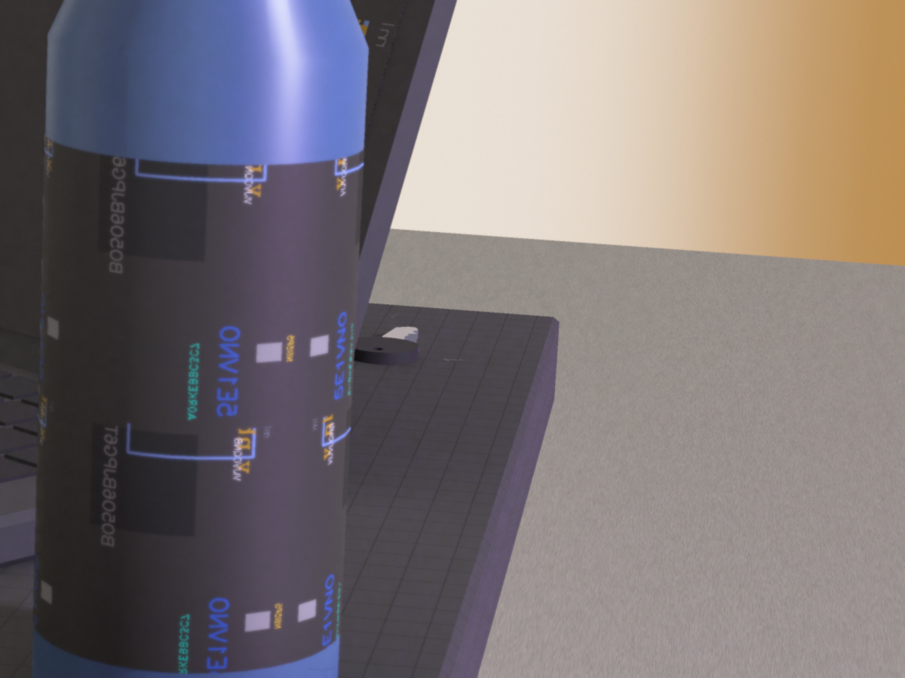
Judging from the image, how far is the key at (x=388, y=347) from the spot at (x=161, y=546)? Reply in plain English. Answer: The distance of the key at (x=388, y=347) from the spot at (x=161, y=546) is about 33.0 cm.
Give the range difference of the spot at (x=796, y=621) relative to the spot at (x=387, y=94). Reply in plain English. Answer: Seen from the camera, the spot at (x=796, y=621) lies further off than the spot at (x=387, y=94) by about 216.6 cm.
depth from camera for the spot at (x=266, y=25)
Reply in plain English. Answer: Seen from the camera, the spot at (x=266, y=25) lies at a depth of 47.8 cm.
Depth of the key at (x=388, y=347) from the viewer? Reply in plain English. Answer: The key at (x=388, y=347) sits 81.9 cm from the camera.
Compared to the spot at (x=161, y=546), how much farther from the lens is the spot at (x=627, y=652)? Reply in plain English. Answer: The additional distance from the camera to the spot at (x=627, y=652), beyond the spot at (x=161, y=546), is 222.6 cm.
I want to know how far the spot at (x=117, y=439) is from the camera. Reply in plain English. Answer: The distance between the lens and the spot at (x=117, y=439) is 49.0 cm.
